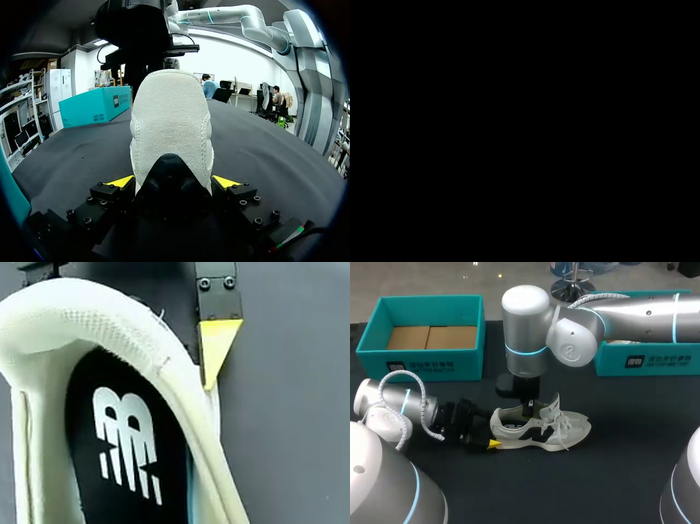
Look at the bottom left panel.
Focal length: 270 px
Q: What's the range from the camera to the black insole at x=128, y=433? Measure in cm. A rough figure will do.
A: 12 centimetres
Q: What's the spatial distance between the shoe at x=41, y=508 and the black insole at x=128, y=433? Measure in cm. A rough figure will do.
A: 5 centimetres
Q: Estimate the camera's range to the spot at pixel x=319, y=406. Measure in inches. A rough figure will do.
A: 6 inches
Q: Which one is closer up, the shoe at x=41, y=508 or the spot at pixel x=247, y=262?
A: The shoe at x=41, y=508
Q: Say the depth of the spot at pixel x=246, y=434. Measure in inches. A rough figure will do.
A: 6 inches
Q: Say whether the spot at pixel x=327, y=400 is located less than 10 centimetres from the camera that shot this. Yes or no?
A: No
